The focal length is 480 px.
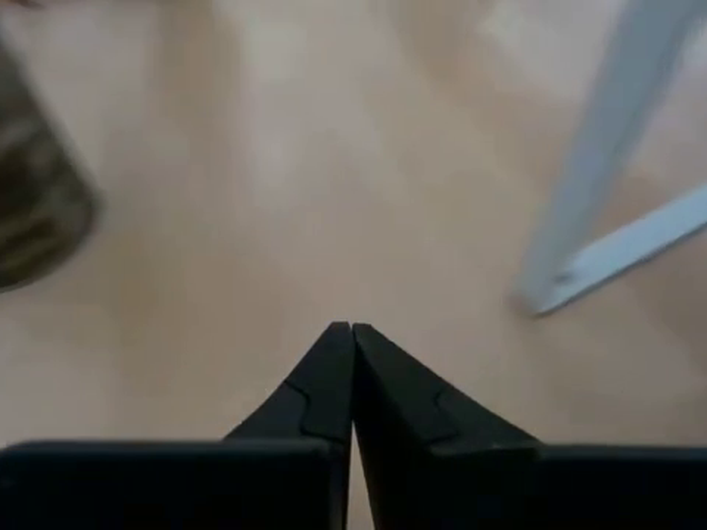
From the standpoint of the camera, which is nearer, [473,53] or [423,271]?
[423,271]

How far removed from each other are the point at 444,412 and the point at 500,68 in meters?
0.265

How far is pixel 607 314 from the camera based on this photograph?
17.9cm

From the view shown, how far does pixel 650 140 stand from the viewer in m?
0.240

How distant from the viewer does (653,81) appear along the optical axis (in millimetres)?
112

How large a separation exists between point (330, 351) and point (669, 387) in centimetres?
13.1

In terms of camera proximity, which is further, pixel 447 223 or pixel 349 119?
pixel 349 119

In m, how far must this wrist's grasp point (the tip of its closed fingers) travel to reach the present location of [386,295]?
0.076

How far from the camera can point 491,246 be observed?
0.199 metres

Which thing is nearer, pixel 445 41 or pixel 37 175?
pixel 37 175

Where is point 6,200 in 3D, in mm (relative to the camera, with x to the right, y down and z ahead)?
(-127, -23, 163)

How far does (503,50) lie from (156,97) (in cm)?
21.0

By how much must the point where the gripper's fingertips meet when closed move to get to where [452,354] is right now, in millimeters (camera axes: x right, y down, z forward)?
(33, 13, 59)

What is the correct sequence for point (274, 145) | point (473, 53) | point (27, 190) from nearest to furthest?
point (27, 190)
point (274, 145)
point (473, 53)

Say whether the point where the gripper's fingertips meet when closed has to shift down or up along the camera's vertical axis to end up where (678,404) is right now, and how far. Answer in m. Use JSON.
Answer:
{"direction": "down", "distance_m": 0.026}

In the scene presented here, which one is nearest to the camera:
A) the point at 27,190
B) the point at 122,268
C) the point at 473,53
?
the point at 27,190

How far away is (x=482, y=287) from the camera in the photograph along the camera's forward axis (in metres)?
0.187

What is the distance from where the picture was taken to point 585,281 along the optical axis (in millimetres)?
187

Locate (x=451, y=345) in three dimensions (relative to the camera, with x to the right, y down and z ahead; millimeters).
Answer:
(34, 28, 171)

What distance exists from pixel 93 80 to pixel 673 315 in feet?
1.078

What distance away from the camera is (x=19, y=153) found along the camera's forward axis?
0.528 ft

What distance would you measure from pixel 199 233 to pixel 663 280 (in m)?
0.185

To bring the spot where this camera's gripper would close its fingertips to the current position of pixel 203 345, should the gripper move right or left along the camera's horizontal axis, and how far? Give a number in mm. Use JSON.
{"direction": "left", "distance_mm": 55}

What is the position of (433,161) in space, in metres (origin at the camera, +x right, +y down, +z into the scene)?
(0.038, -0.050, 0.233)

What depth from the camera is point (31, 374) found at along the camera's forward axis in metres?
0.163

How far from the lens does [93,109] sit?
267 mm

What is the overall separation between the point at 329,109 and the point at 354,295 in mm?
125
